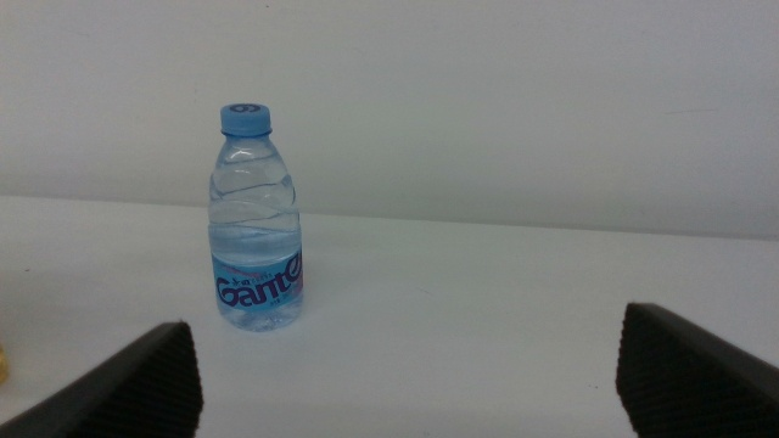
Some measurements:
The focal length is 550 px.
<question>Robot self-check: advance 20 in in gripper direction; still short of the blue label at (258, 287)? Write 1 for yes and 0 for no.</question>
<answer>0</answer>
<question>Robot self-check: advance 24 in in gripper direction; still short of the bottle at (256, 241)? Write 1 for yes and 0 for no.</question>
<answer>0</answer>
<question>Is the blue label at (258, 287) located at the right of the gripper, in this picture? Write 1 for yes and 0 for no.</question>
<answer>0</answer>
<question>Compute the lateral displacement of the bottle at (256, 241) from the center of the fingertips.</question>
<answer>Left: 10 cm</answer>
